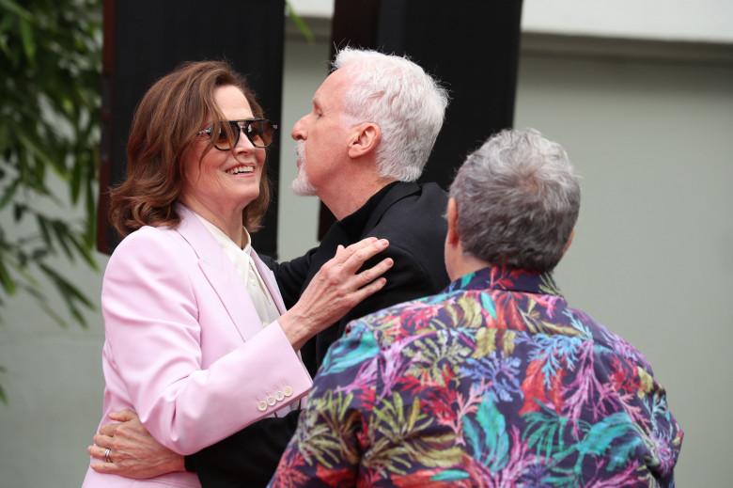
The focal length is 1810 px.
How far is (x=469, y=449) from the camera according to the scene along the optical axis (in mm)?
2643

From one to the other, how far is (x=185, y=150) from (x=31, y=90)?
4.61 m

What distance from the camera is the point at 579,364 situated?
8.99ft

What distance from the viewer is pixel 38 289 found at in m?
9.29

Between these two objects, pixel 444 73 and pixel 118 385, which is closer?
pixel 118 385

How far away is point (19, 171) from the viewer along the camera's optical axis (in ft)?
28.7

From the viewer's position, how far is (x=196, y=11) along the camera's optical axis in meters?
5.11

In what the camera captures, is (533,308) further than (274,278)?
No

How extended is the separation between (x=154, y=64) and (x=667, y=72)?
4.29 m

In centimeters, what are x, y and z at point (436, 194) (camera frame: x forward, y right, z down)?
(416, 16, -11)

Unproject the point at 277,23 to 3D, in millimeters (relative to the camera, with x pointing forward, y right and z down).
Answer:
(5254, -258, -642)

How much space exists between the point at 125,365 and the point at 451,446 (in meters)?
1.07

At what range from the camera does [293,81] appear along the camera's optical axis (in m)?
8.71

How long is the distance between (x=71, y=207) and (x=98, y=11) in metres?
1.07

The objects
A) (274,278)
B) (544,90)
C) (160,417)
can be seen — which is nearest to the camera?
(160,417)

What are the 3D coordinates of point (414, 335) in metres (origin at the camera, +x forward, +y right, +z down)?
(2.70, 0.07, 0.14)

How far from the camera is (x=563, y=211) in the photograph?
2.82 meters

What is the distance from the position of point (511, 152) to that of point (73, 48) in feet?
19.0

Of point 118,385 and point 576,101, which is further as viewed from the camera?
point 576,101

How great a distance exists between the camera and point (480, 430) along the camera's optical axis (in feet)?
8.70

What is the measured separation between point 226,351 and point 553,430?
115 centimetres

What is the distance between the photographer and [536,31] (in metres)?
8.36

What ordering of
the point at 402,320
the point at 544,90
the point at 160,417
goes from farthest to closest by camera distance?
the point at 544,90, the point at 160,417, the point at 402,320
